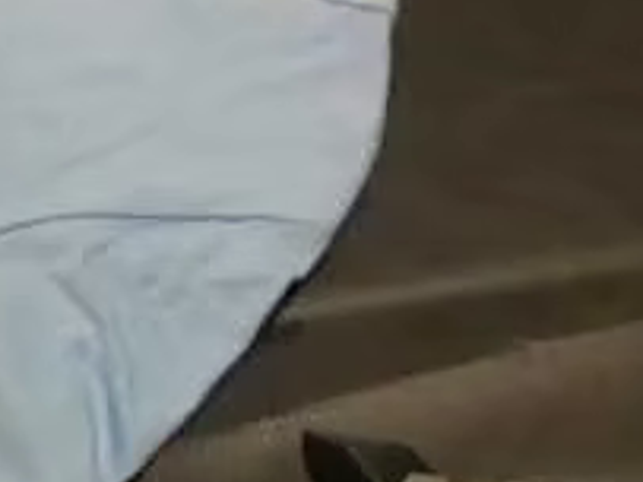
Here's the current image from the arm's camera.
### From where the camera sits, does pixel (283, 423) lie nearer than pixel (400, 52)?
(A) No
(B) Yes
B

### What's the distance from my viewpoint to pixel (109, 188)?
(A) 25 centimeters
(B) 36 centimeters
B

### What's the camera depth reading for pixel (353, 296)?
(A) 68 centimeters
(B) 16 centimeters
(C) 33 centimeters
C

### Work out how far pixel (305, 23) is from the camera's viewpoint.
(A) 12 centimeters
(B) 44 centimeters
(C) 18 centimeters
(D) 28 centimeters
B

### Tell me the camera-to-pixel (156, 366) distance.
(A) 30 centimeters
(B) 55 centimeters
A

